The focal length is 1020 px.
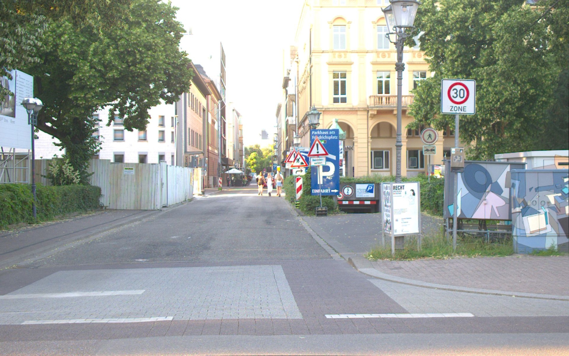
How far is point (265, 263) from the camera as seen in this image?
56.8 feet

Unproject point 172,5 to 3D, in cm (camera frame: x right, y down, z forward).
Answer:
(-464, -703, 4267)

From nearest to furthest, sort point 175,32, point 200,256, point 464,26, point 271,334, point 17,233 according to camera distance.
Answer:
point 271,334 < point 200,256 < point 17,233 < point 175,32 < point 464,26

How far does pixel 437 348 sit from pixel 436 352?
9.7 inches

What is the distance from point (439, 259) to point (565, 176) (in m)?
2.55

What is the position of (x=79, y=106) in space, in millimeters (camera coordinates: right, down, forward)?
(-8178, -2713, 40880)

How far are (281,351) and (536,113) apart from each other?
145 feet

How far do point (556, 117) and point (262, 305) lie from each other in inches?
1870

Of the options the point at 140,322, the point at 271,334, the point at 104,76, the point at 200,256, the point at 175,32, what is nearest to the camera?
the point at 271,334

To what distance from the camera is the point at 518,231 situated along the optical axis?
1994 centimetres

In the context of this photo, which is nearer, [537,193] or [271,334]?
[271,334]

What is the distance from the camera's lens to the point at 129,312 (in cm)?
1082

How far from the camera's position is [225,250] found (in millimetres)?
20808

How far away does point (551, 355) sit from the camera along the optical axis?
315 inches

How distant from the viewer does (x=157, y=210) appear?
41.7 meters

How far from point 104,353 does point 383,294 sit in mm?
5014

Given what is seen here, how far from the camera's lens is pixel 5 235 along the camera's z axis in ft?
80.9

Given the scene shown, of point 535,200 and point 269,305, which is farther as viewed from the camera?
point 535,200

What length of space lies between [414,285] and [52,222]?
19.2m

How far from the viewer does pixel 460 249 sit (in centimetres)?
1703

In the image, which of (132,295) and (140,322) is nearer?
(140,322)

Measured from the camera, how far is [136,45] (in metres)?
38.7

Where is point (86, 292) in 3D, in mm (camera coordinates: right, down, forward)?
(-2547, 1522, 13223)
